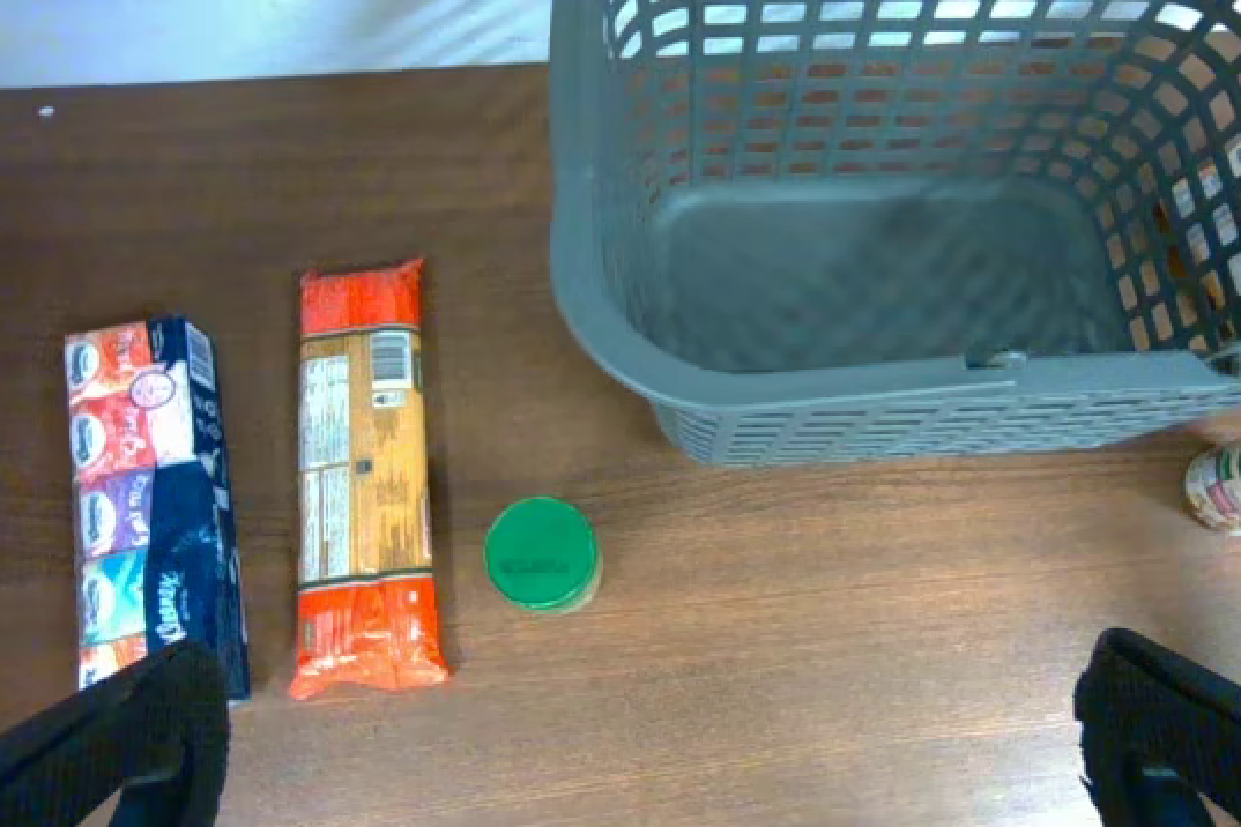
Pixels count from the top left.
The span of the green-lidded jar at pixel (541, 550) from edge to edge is 7cm.
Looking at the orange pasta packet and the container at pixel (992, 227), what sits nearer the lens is the orange pasta packet.
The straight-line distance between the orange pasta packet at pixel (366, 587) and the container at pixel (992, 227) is 53cm.
